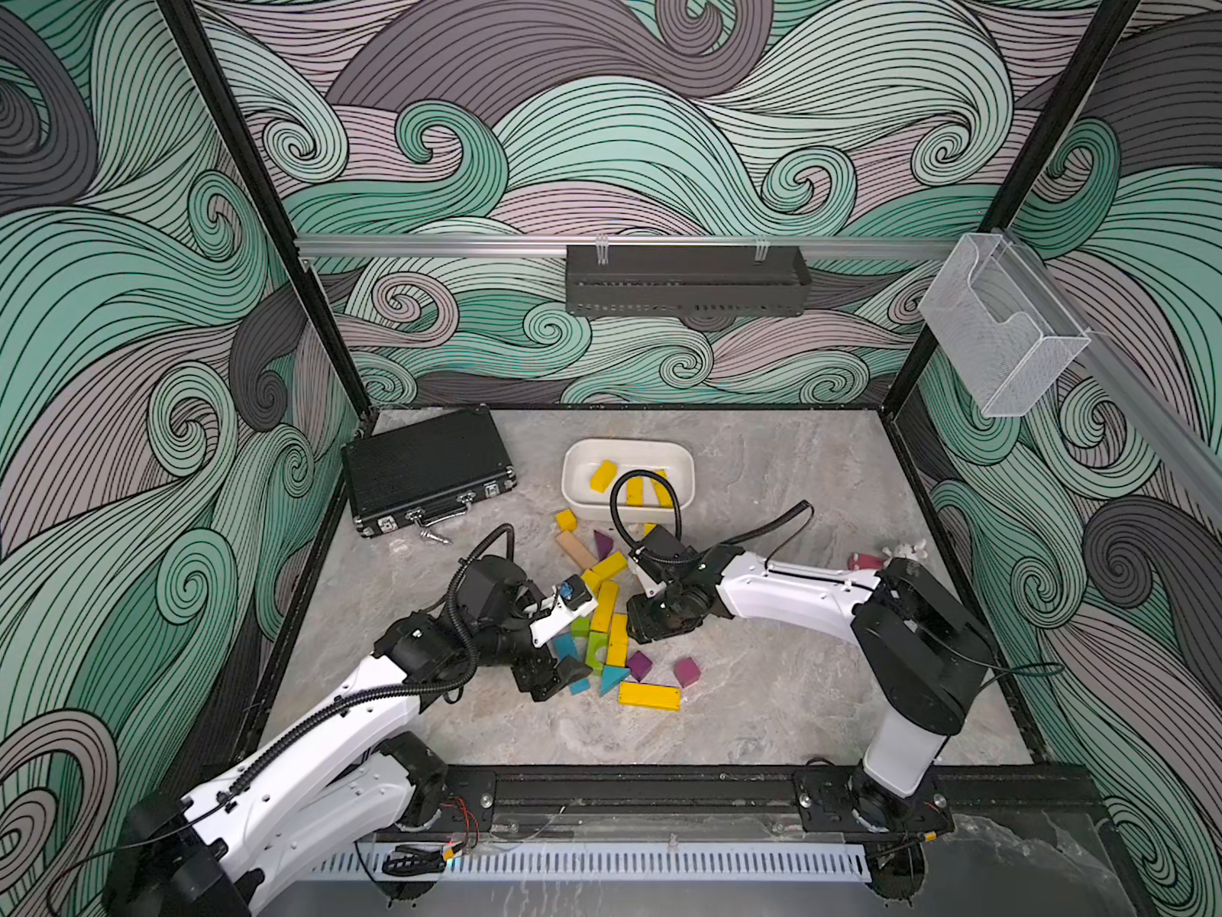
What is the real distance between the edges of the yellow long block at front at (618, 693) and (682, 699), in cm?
9.5
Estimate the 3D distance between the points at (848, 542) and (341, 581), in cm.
91.1
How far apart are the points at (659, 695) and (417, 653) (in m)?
0.43
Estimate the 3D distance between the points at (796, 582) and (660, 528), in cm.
21.4
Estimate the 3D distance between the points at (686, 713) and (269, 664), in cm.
68.6
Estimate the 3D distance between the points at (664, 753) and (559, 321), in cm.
78.9
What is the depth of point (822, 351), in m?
1.17
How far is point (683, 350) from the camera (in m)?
1.18
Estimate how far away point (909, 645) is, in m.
0.47
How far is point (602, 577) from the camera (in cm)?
95.2
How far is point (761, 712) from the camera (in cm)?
82.7
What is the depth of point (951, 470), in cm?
107.7
